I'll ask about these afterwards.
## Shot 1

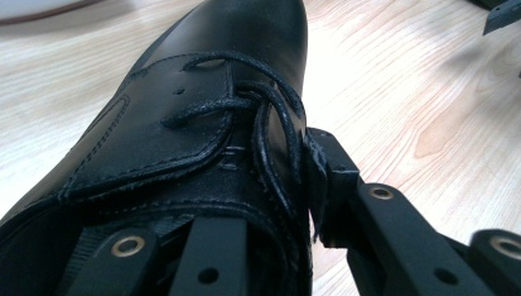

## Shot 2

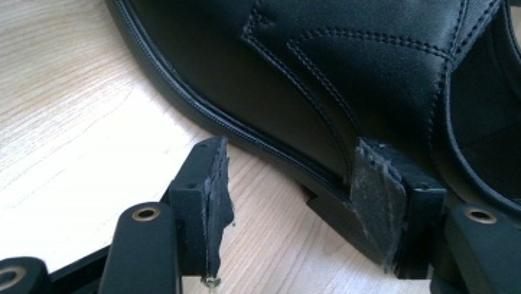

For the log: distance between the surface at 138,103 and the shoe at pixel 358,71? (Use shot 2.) ~10.6 cm.
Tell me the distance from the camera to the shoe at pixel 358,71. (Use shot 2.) ~10.8 cm.
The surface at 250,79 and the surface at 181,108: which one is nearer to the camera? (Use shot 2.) The surface at 250,79.
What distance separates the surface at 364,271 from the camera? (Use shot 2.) ~16.7 cm.
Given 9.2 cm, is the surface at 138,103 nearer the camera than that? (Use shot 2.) Nope.
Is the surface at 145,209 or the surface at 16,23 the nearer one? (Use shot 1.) The surface at 145,209.
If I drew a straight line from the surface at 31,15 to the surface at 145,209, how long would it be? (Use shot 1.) ~17.4 cm.
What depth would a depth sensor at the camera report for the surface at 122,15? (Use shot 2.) ~15.5 cm.
